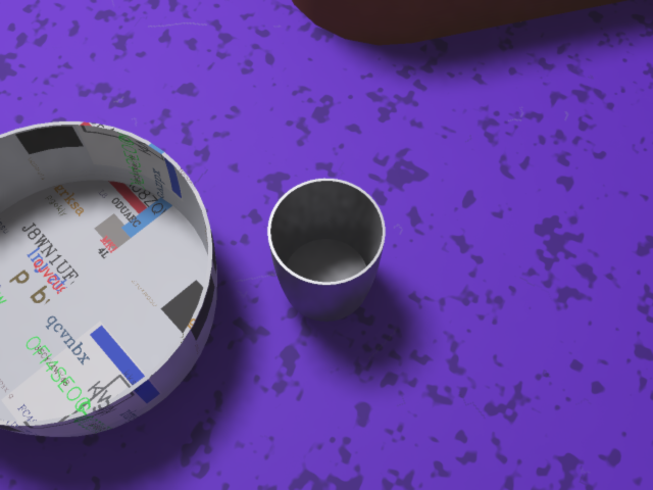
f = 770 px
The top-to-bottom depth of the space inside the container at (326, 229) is 0.051 m.
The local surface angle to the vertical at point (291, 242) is 6°.
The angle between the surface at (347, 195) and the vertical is 1°.
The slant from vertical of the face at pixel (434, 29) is 0°.
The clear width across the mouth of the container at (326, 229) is 0.044 m.
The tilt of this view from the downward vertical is 24°.
